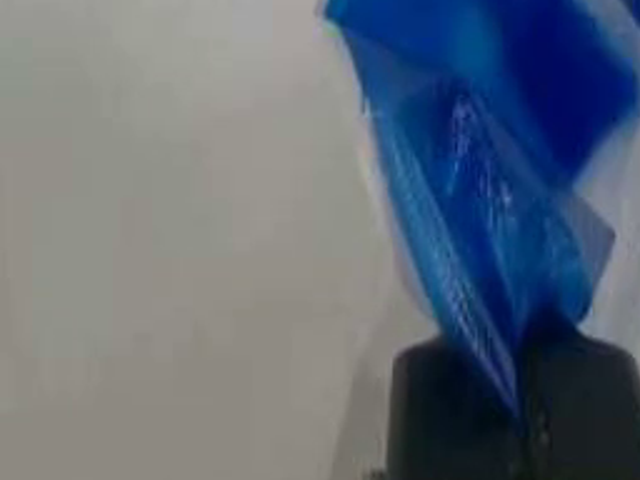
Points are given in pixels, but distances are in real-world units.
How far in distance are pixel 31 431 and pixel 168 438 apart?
7.2 cm

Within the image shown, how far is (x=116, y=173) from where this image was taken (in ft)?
1.362

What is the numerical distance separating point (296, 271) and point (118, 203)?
0.092 metres

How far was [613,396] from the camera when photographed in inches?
4.03

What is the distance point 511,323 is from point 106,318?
14.19 inches

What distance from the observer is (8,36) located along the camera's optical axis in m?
0.392

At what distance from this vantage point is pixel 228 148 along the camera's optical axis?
0.414 meters

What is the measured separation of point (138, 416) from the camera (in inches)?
18.14

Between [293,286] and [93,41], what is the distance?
0.133 metres

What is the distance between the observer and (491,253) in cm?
10.8

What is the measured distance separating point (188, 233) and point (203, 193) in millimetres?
18

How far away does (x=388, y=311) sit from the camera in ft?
1.431

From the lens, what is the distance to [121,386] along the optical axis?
455 millimetres

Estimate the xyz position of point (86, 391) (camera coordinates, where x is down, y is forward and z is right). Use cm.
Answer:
(6.2, 45.4, -12.4)

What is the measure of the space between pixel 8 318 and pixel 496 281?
0.377 meters

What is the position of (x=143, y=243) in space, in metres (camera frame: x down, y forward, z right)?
(0.003, 0.428, -0.088)

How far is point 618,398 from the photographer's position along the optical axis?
0.102 metres

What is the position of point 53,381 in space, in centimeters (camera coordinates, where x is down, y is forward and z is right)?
(5.8, 45.0, -14.0)
